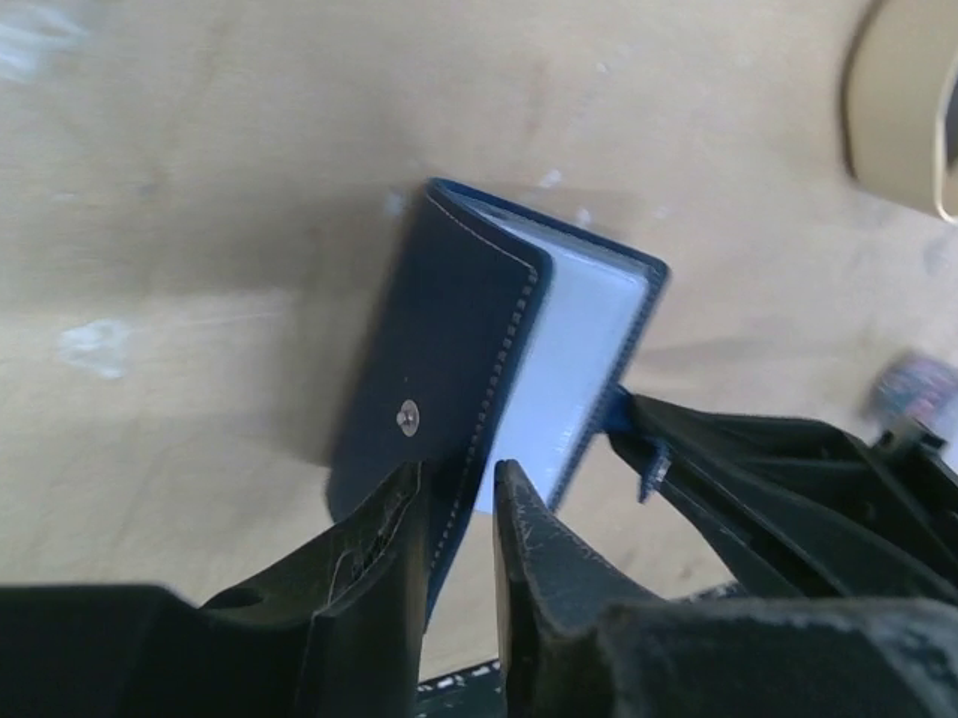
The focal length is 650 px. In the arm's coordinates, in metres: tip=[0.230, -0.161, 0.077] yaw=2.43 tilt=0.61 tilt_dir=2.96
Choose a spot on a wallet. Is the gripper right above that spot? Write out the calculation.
Wallet: at (515, 310)
Going straight down, the gripper lands at: (437, 444)
Gap right in the image ~ 0.014 m
Gap up in the image ~ 0.037 m
Image right, in the arm's axes = (cos(yaw), sin(yaw)) = (cos(2.43), sin(2.43)) = (-0.757, 0.653)
Image up, in the arm's axes = (-sin(yaw), cos(yaw)) = (-0.653, -0.757)
Move = gap right * image right + gap up * image up = 0.014 * (-0.757, 0.653) + 0.037 * (-0.653, -0.757) = (-0.035, -0.019) m
New position = tip + move = (0.230, -0.161) + (-0.035, -0.019) = (0.195, -0.180) m
Length of the move = sqrt((-0.035)**2 + (-0.019)**2) = 0.040 m
Lined up (within 0.02 m)? 0.040 >= 0.02, so no
